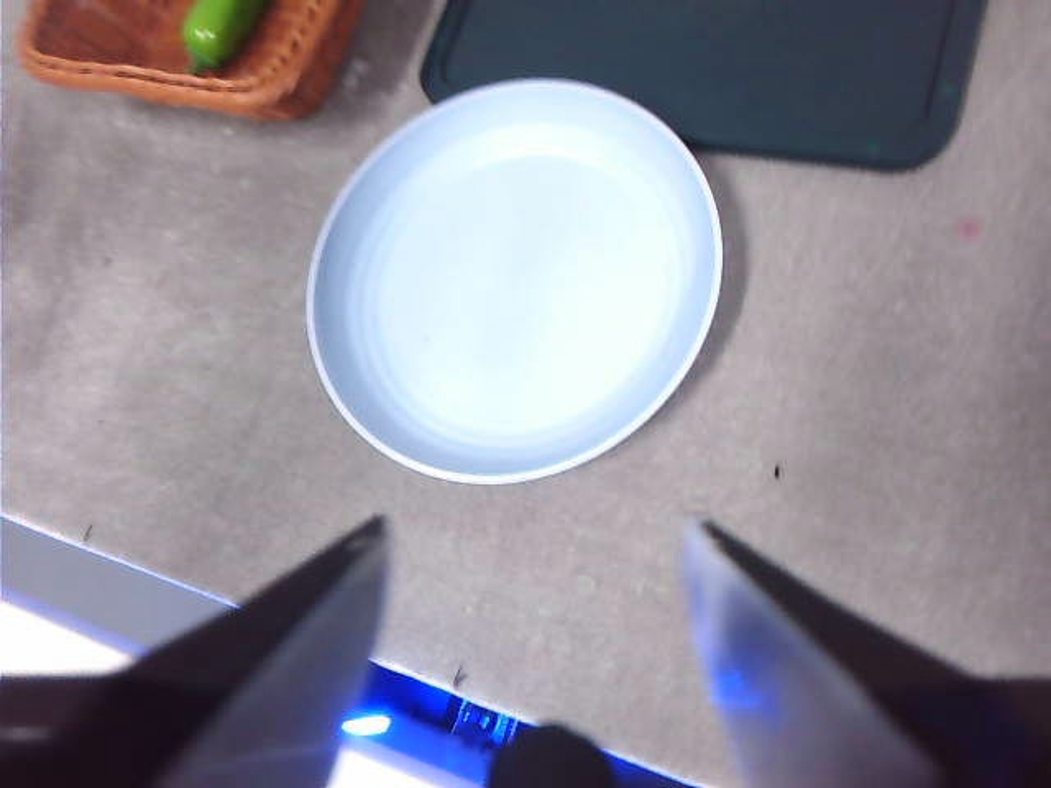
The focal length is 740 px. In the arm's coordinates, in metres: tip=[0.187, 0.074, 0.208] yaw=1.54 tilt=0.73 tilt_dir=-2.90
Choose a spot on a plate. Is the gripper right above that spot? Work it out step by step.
Plate: pixel (534, 283)
Spot straight below the gripper: (652, 615)
Error right in the image ≈ -0.050 m
Error up in the image ≈ 0.156 m
Image right, in the arm's axes = (cos(yaw), sin(yaw)) = (cos(1.54), sin(1.54)) = (0.031, 1.000)
Image up, in the arm's axes = (-sin(yaw), cos(yaw)) = (-1.000, 0.031)
Move = error right × image right + error up × image up = -0.050 × (0.031, 1.000) + 0.156 × (-1.000, 0.031) = (-0.158, -0.045) m
Target = tip + move = (0.187, 0.074) + (-0.158, -0.045) = (0.029, 0.029) m
Distance to move = √((-0.158)² + (-0.045)²) = 0.164 m
Lined up (within 0.02 m)? 0.164 ≥ 0.02, so no
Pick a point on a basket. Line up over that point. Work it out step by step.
Basket: pixel (293, 69)
Spot straight below the gripper: (652, 615)
Error right in the image ≈ -0.155 m
Error up in the image ≈ 0.249 m
Image right, in the arm's axes = (cos(yaw), sin(yaw)) = (cos(1.54), sin(1.54)) = (0.031, 1.000)
Image up, in the arm's axes = (-sin(yaw), cos(yaw)) = (-1.000, 0.031)
Move = error right × image right + error up × image up = -0.155 × (0.031, 1.000) + 0.249 × (-1.000, 0.031) = (-0.254, -0.147) m
Target = tip + move = (0.187, 0.074) + (-0.254, -0.147) = (-0.067, -0.073) m
Distance to move = √((-0.254)² + (-0.147)²) = 0.293 m
Lined up before the move (within 0.02 m)? 0.293 ≥ 0.02, so no
